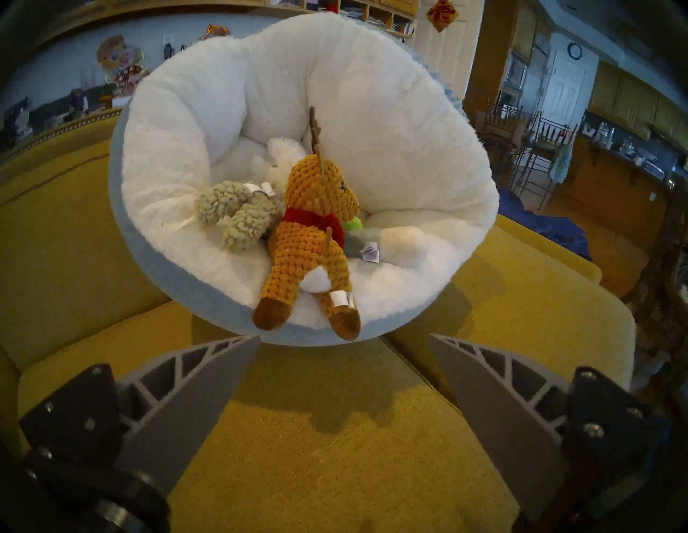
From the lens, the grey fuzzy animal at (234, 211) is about 8.6 inches away.
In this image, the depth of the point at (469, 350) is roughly 3.5 inches.
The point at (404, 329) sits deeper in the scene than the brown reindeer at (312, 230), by 7.7 inches.
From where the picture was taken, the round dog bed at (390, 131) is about 13.2 inches away.
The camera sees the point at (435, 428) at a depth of 11.3 inches.
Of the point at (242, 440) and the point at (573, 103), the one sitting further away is the point at (573, 103).
